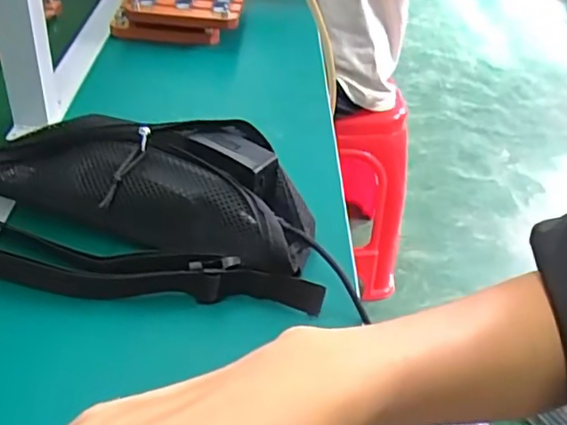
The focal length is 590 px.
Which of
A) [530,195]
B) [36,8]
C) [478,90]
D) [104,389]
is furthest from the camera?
[478,90]

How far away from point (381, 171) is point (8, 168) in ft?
2.843

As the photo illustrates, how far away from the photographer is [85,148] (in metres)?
0.484

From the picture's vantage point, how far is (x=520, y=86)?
2.161 metres

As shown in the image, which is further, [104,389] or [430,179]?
[430,179]

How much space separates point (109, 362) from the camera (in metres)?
0.431

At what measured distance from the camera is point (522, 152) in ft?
6.057

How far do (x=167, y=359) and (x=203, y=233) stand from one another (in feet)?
0.329

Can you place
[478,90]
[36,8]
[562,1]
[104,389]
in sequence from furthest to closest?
1. [562,1]
2. [478,90]
3. [36,8]
4. [104,389]

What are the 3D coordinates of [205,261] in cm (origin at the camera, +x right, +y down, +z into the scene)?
(-5.8, 3.7, 44.0)

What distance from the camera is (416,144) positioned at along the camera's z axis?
1.875m

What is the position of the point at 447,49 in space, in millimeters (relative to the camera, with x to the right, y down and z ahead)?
(636, -636, 2354)

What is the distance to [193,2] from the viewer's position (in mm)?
799

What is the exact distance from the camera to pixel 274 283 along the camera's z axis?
448mm

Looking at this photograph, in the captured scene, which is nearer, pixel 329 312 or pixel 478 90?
pixel 329 312

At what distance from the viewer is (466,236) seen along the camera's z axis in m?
1.575

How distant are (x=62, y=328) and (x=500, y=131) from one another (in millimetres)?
1780

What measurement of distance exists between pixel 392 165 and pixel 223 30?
22.55 inches

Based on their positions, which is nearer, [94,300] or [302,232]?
[94,300]

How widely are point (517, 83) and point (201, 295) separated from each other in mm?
2043

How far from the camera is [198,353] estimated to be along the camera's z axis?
439mm

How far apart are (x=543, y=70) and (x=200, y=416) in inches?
94.32

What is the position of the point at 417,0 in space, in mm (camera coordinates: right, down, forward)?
(567, -898, 2550)
